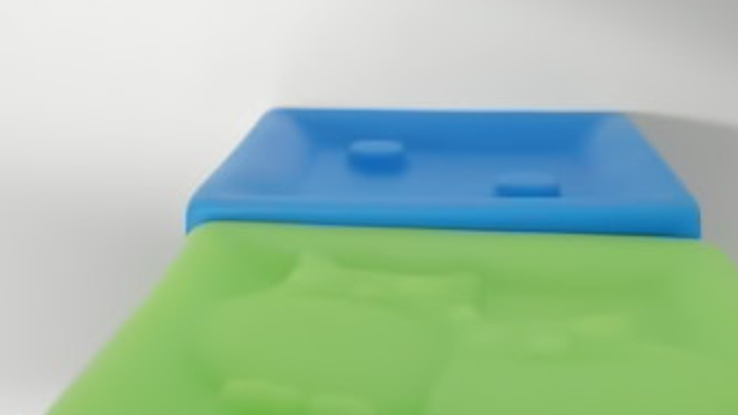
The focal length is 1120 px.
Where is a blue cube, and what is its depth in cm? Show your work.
Location: (513, 171)
Endpoints: (220, 169), (675, 175)
Size in the image = √((675 - 220)² + (175 - 169)²) = 455 px
Physical size ≈ 5.3 cm
Distance from the camera = focal length · physical size / size in the image = 1120 · 5.3 / 455 = 13.0 cm
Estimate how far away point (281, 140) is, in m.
0.15
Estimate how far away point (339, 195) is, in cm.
12.0
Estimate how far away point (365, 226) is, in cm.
11.5
